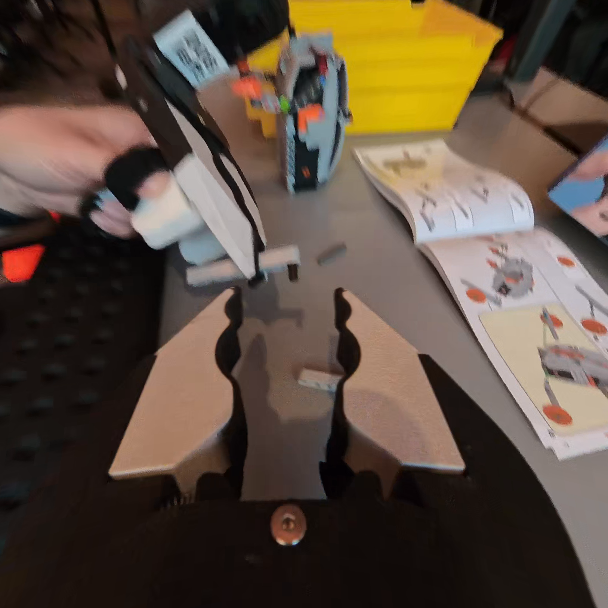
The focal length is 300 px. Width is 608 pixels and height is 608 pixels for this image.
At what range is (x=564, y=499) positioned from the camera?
0.161 meters

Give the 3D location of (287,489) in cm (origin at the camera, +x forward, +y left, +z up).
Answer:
(15.8, 1.0, -10.1)

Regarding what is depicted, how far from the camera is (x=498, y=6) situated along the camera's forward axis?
2352 millimetres

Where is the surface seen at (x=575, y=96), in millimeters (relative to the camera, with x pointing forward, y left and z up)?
(534, -451, 343)

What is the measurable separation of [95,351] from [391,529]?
0.649 feet

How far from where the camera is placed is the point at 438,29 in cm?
46.5

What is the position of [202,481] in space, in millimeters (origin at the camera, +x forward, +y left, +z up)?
(57, 20, -35)

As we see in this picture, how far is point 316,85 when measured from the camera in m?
0.260

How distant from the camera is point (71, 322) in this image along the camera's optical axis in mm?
195

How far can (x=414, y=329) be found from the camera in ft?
0.746

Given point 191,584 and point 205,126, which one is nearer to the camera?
point 191,584

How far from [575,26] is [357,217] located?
249.8 cm

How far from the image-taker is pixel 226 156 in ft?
0.698

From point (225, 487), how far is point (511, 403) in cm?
20.2

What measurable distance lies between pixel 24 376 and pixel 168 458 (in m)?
0.174

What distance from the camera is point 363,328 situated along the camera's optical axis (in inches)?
4.12

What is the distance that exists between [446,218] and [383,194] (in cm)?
7.2

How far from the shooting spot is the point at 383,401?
0.077 metres

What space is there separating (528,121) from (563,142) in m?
0.062
